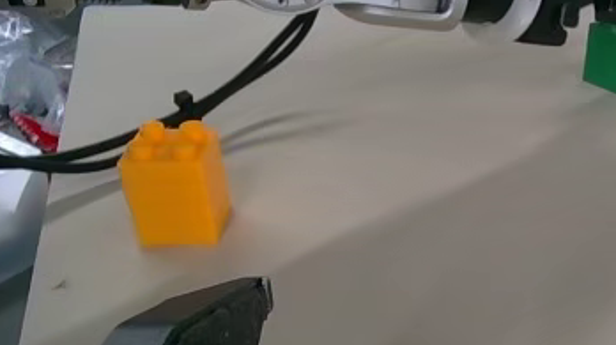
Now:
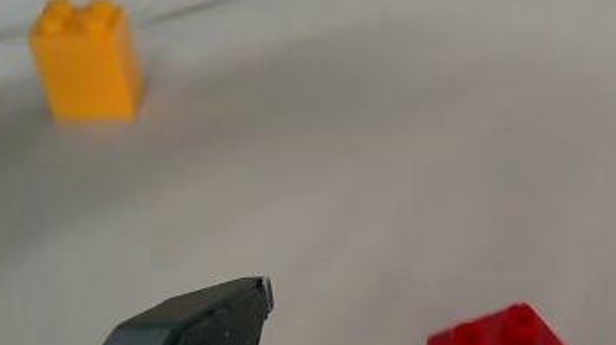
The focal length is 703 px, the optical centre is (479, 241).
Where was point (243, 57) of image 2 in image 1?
[335, 174]
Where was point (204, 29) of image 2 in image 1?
[298, 144]
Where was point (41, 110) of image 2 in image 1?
[128, 235]
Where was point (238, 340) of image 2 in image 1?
on the gripper
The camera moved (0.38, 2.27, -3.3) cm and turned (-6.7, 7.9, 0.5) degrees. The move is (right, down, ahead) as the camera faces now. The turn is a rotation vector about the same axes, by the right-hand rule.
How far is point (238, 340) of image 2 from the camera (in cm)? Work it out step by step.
Match in image 1: it moves with the camera, so can't triangulate
Depth by eye: about 8.9 cm
